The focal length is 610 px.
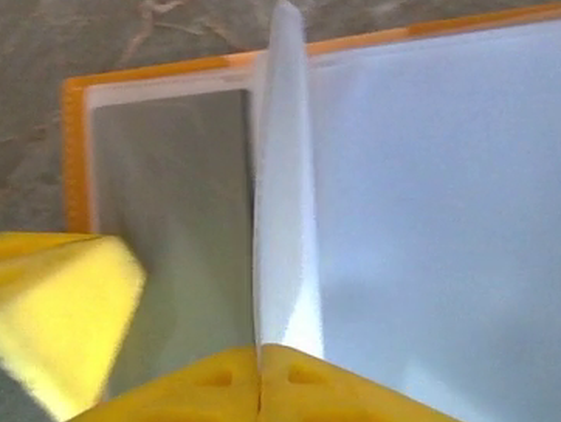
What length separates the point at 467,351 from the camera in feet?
0.368

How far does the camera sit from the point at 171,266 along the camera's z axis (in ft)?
0.488

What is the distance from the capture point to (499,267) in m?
0.108

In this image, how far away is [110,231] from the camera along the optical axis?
166 millimetres

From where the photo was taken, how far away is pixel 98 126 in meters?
0.167

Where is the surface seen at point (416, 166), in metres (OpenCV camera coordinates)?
(0.025, -0.008, 0.114)

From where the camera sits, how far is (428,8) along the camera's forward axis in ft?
0.373

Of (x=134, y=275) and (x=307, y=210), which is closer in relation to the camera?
(x=307, y=210)

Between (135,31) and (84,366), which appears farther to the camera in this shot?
(135,31)

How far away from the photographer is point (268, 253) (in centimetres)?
12.5

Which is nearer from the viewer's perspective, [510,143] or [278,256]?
[510,143]

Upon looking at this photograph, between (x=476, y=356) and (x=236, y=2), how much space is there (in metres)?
0.091

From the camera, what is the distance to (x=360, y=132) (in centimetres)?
12.0

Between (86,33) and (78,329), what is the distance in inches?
3.40

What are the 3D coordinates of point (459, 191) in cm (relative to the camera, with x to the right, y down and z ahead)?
(3.2, -0.4, 11.0)

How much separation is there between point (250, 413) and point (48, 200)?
0.432 ft

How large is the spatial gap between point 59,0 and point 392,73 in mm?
111

